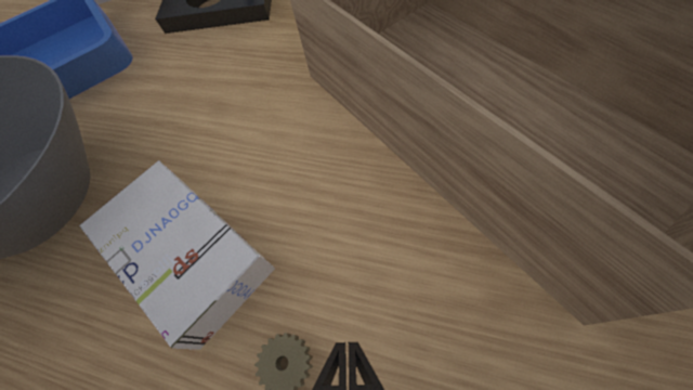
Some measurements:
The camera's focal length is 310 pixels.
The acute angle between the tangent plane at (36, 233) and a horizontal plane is 58 degrees.
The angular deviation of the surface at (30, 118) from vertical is 32 degrees.
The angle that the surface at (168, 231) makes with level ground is 0 degrees.
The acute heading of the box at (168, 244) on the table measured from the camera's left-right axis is 41 degrees.
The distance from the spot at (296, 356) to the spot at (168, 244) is 98 mm.
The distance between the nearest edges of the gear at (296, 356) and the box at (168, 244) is 29 mm.
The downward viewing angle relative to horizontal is 62 degrees.
